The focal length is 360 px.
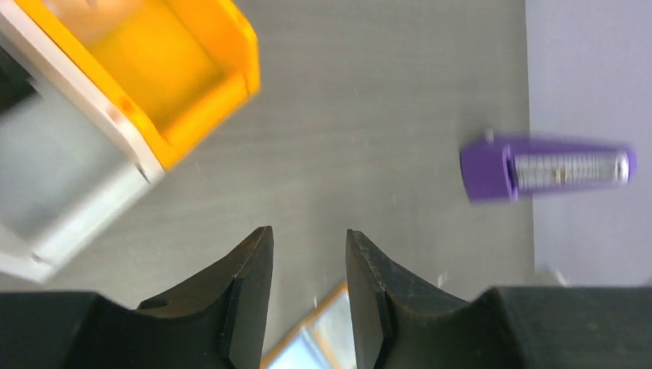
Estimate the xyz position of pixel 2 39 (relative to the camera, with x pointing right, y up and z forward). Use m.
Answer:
(-0.229, 0.103, 0.249)

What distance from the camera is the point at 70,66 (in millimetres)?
224

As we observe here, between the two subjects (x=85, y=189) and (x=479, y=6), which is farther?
(x=479, y=6)

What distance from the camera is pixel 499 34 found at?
0.649m

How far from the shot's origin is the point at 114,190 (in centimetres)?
27.5

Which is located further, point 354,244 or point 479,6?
point 479,6

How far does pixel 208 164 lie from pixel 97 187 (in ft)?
0.323

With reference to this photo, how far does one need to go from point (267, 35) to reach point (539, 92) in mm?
581

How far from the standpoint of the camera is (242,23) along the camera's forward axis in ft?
0.940

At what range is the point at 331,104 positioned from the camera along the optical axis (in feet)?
1.449

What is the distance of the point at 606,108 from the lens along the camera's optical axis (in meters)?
0.638

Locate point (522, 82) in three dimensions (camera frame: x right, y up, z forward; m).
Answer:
(0.372, 0.192, 0.699)

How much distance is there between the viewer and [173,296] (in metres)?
0.075

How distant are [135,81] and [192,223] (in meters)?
0.139

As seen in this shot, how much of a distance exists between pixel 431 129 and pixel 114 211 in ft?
1.425

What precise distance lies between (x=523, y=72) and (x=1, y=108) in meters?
0.769

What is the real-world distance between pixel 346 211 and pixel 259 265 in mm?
353

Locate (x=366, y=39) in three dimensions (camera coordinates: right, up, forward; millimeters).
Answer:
(51, 187, 471)

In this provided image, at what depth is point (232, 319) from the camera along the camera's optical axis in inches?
2.86

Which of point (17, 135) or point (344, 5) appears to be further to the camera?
point (344, 5)

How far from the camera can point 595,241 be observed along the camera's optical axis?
67.2 centimetres

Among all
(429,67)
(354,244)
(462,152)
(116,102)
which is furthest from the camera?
(462,152)

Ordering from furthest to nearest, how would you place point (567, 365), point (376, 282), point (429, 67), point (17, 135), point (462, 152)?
point (462, 152)
point (429, 67)
point (17, 135)
point (376, 282)
point (567, 365)
